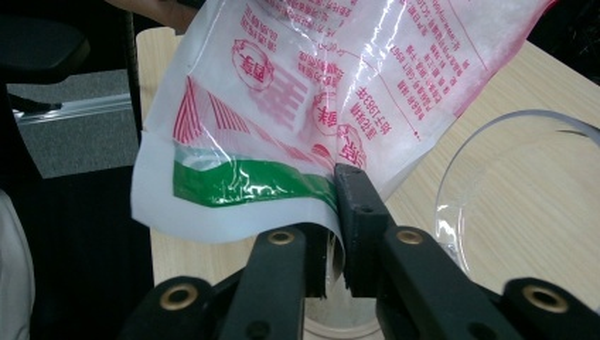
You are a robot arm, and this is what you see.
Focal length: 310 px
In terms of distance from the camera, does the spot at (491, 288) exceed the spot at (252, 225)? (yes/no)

Yes

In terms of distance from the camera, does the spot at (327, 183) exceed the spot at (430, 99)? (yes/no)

No

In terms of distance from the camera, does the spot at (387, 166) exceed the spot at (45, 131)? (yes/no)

No

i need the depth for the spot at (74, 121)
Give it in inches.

48.0

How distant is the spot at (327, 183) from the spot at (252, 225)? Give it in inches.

1.4

